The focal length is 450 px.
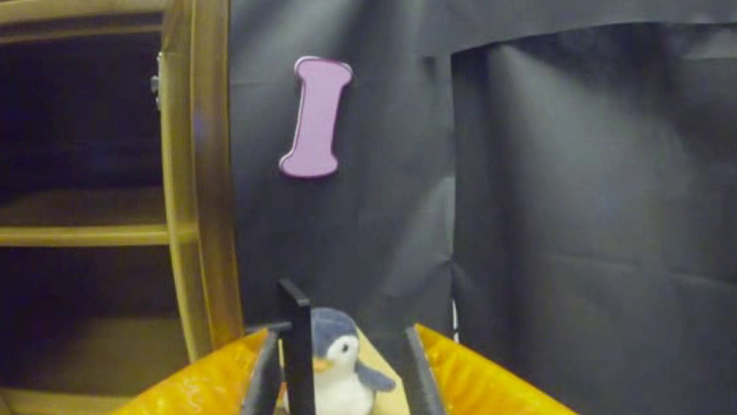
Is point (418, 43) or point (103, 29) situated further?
point (418, 43)

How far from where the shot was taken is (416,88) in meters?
1.065

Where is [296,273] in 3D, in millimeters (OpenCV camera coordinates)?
(-181, 195, 1103)

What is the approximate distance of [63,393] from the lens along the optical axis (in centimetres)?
45.1

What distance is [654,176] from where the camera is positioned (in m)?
0.531

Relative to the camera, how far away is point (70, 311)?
2.185ft

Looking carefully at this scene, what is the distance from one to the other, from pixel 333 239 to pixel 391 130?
1.131 feet

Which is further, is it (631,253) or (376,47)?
(376,47)

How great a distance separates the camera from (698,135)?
1.527 ft

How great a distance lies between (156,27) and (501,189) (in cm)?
69.0

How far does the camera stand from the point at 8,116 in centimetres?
52.1

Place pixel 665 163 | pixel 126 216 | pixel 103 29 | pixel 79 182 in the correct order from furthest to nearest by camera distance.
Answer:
1. pixel 79 182
2. pixel 665 163
3. pixel 126 216
4. pixel 103 29

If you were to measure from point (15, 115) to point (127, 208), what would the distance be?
337 mm

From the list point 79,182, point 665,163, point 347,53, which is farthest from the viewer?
point 347,53

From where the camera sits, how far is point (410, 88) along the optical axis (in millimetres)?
1061

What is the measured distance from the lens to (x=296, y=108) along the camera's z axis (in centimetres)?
99.2

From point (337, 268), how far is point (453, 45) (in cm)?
68.4

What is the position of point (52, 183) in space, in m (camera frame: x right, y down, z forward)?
(-0.503, -0.029, 0.568)

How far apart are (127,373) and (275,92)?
2.436 ft

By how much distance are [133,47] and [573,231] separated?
0.692 metres

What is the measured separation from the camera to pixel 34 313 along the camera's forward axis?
630 mm

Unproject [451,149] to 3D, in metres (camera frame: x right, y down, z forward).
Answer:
(0.216, -0.167, 1.112)
